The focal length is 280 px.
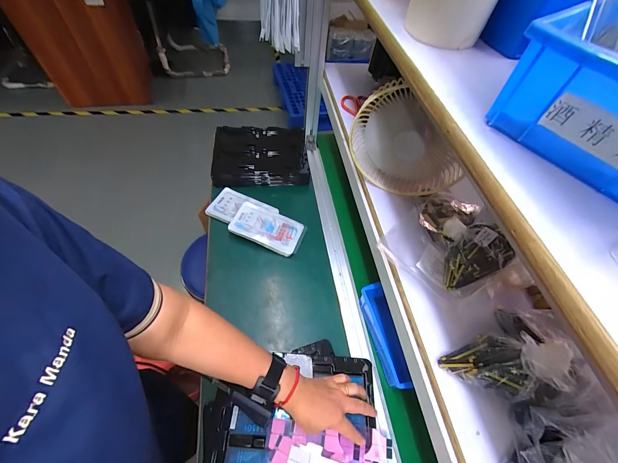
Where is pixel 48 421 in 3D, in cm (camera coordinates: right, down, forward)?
(-17.6, 12.8, 19.0)

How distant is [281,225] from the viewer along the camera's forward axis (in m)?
0.716

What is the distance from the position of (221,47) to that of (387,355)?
102.49 inches

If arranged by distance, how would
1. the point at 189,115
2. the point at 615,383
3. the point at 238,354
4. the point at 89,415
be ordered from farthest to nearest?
1. the point at 189,115
2. the point at 238,354
3. the point at 89,415
4. the point at 615,383

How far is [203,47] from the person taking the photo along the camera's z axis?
2232mm

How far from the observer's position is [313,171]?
2.855 ft

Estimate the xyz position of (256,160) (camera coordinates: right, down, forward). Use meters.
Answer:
(-0.157, -0.212, 0.841)

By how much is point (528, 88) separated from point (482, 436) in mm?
366

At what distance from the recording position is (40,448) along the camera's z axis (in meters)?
0.183

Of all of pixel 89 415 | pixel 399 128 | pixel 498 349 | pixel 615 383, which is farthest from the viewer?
pixel 399 128

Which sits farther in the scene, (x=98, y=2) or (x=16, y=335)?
(x=98, y=2)

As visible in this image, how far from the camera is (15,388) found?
0.177 meters

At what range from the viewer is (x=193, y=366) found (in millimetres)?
390

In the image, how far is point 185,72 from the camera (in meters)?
2.304

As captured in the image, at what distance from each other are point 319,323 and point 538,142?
1.703 feet

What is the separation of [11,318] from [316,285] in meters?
0.542

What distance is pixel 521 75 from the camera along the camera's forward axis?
18.1 centimetres

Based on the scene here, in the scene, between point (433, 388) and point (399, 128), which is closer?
point (433, 388)

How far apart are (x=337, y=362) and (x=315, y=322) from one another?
104 mm

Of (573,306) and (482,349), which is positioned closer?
(573,306)

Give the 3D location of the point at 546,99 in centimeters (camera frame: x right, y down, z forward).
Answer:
(14.8, -8.2, 17.5)

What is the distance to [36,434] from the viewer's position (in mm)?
183

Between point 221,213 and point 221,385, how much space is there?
16.54 inches
